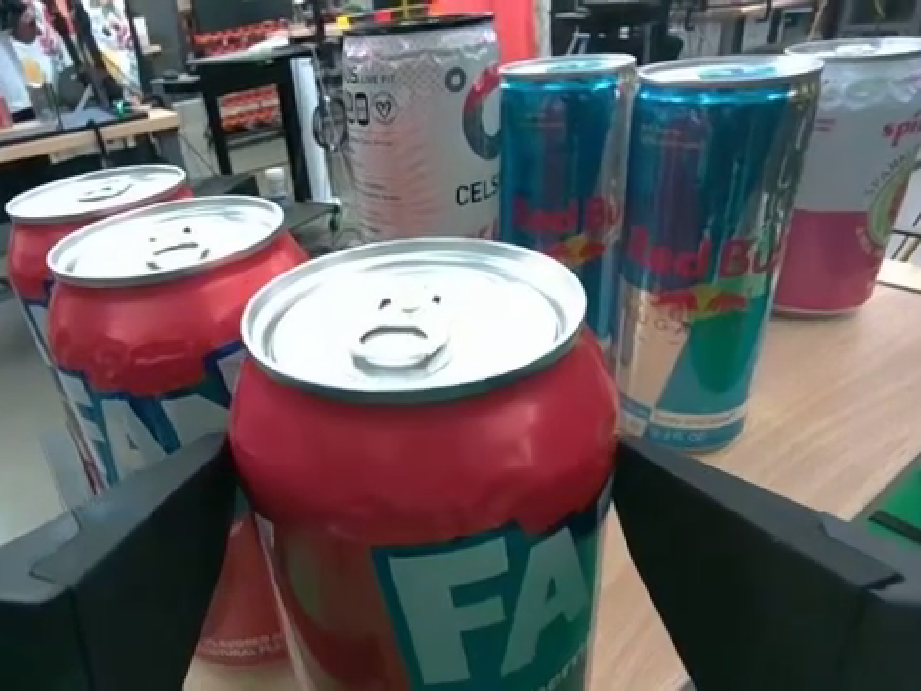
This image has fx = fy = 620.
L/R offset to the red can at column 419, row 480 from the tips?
4 millimeters to the left
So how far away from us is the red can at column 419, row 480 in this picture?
78 millimeters
